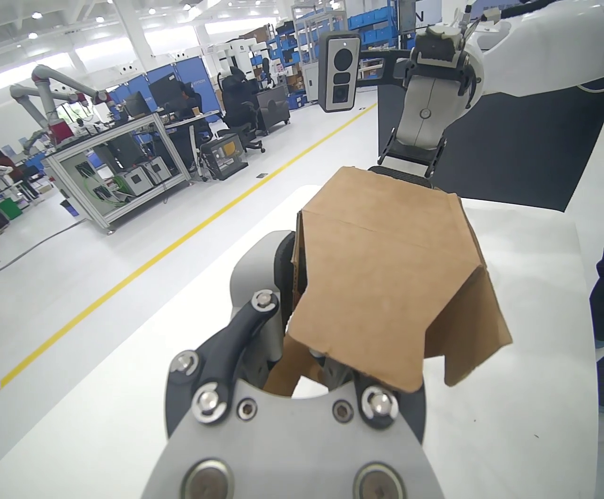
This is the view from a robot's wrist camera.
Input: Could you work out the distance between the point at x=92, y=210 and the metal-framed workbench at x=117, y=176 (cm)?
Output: Approximately 49.8 cm
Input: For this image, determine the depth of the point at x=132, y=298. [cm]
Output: Approximately 150.8 cm
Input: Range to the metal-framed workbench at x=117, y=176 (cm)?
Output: Approximately 243.5 cm
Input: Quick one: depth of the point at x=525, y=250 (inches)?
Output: Approximately 12.9 in
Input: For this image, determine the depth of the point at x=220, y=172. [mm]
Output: Approximately 2782 mm
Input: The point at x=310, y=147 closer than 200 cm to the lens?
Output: No
